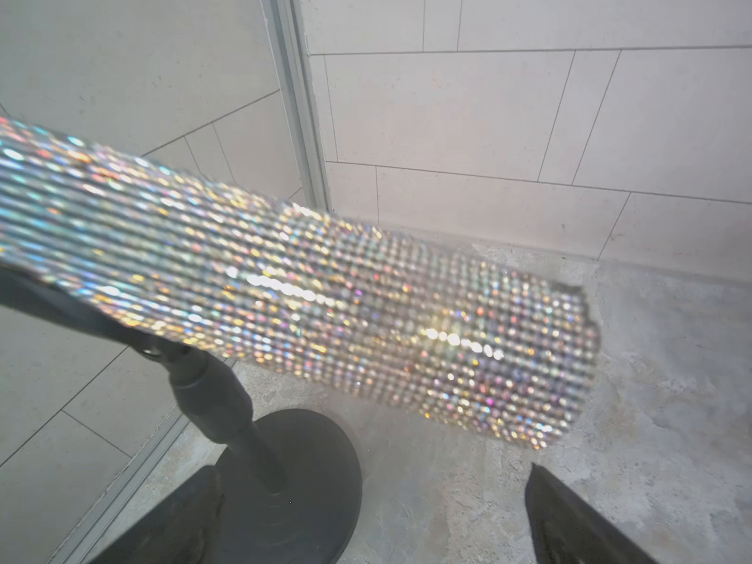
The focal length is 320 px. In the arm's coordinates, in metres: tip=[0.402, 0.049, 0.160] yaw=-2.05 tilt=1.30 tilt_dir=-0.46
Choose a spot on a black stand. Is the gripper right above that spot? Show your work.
Black stand: at (307, 464)
Going straight down, the gripper lands: below the picture
Error right in the picture ≈ -0.059 m
Error up in the picture ≈ 0.055 m
Picture right, in the arm's axes = (cos(yaw), sin(yaw)) = (cos(-2.05), sin(-2.05)) = (-0.461, -0.887)
Picture up, in the arm's axes = (-sin(yaw), cos(yaw)) = (0.887, -0.461)
Move = error right × picture right + error up × picture up = -0.059 × (-0.461, -0.887) + 0.055 × (0.887, -0.461) = (0.076, 0.027) m
Goal = tip + move = (0.402, 0.049) + (0.076, 0.027) = (0.478, 0.076) m
Length of the move = √(0.076² + 0.027²) = 0.081 m
Lined up (within 0.02 m)? 0.081 ≥ 0.02, so no
